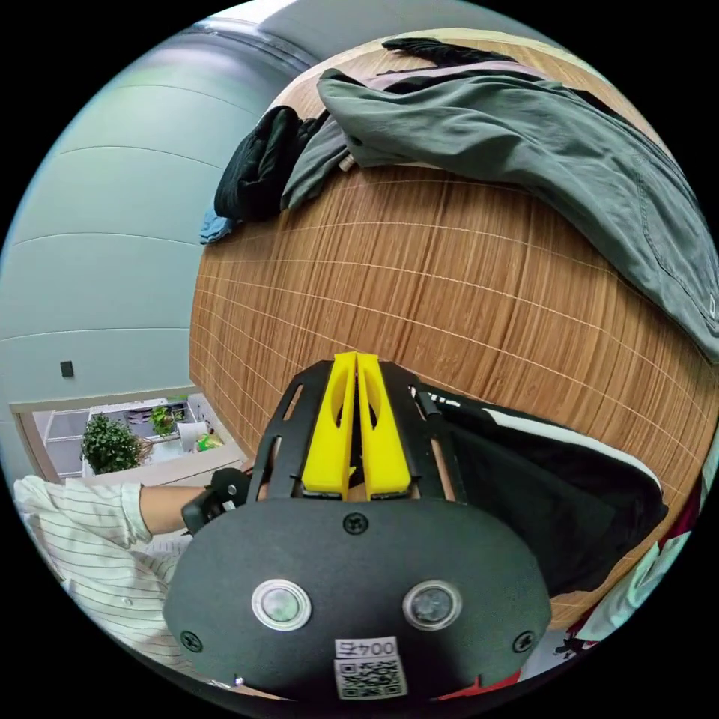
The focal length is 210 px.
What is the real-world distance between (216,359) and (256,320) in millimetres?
251

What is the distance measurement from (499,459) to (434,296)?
0.534 feet

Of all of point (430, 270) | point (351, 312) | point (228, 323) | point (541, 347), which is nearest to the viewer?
point (541, 347)

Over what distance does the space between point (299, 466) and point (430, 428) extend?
0.05 m

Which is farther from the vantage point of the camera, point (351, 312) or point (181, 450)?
point (181, 450)

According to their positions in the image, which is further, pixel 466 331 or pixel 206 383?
pixel 206 383

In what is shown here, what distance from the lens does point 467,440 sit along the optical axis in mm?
163

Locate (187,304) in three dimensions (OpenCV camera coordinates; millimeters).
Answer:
(-966, -346, 933)

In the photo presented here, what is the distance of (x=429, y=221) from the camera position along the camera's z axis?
184 millimetres

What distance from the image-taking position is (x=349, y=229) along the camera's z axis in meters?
0.24

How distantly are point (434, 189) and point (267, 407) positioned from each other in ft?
1.37

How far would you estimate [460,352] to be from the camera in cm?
18.2

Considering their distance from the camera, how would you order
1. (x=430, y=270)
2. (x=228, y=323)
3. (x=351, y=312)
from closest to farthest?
(x=430, y=270) → (x=351, y=312) → (x=228, y=323)

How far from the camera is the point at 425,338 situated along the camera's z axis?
0.659 ft

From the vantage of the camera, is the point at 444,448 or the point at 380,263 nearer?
the point at 444,448

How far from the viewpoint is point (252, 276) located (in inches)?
14.74

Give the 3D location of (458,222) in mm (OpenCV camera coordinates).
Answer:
(102, -143, 168)

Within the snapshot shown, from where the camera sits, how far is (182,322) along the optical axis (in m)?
0.95

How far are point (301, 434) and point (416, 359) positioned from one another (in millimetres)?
159

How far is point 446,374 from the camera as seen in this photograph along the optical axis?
0.19m

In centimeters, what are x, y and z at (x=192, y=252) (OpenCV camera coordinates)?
(-89.6, -61.6, 83.1)

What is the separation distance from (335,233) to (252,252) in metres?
0.24

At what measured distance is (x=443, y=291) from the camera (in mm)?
187
